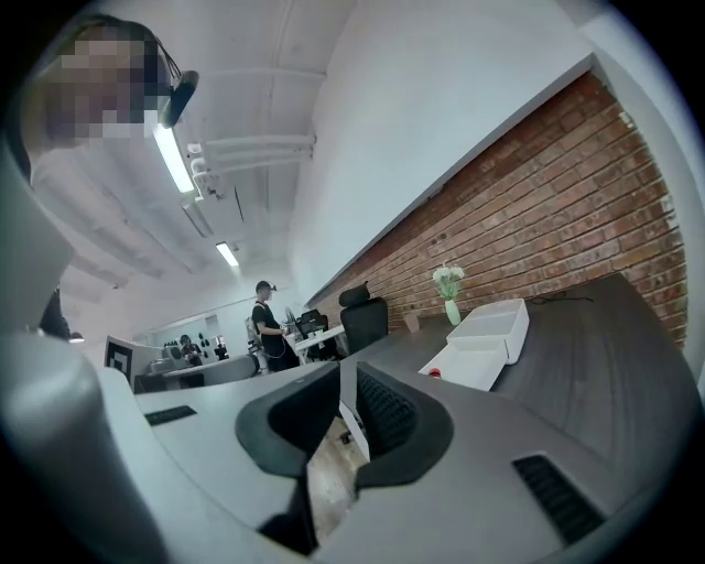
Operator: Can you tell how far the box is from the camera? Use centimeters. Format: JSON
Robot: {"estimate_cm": 37}
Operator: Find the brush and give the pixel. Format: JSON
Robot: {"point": null}
